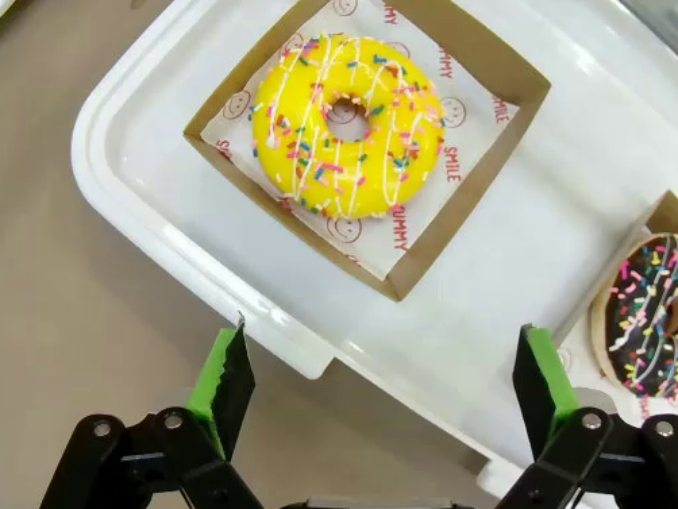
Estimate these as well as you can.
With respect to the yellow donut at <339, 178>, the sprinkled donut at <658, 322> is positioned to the right in the frame.
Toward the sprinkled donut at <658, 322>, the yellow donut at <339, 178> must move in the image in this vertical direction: down.
